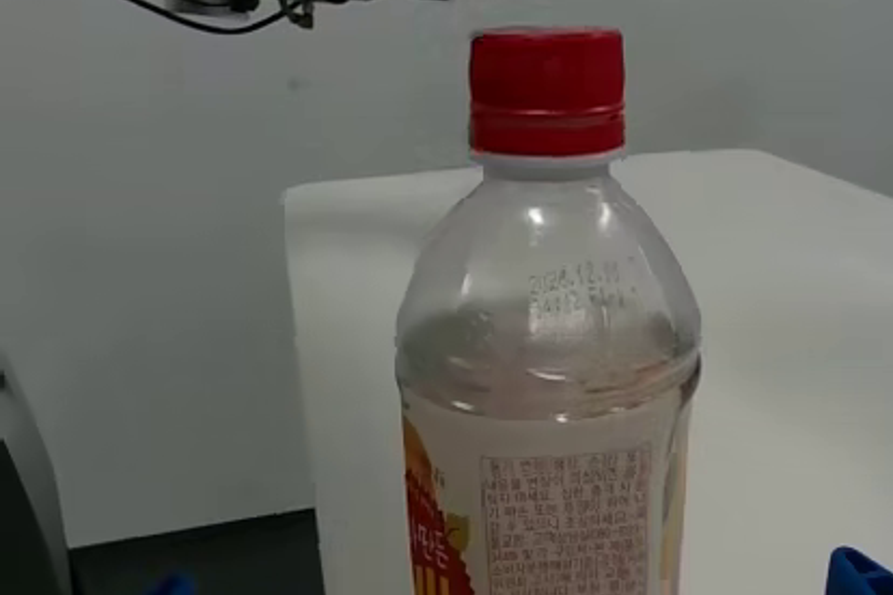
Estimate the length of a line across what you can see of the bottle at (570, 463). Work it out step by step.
Actual span ≈ 6.3 cm
Edges: (404, 463), (687, 463)
Apparent span = 687 − 404 = 283 px
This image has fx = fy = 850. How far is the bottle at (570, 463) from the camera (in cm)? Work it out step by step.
Depth = focal length × actual span ÷ apparent span = 850 × 6.3 ÷ 283 = 18.9 cm
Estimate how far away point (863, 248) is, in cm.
70.5
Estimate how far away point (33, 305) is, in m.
1.384
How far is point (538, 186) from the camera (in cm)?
16.6
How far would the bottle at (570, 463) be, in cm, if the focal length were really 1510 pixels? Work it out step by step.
Depth = focal length × actual span ÷ apparent span = 1510 × 6.3 ÷ 283 = 33.6 cm
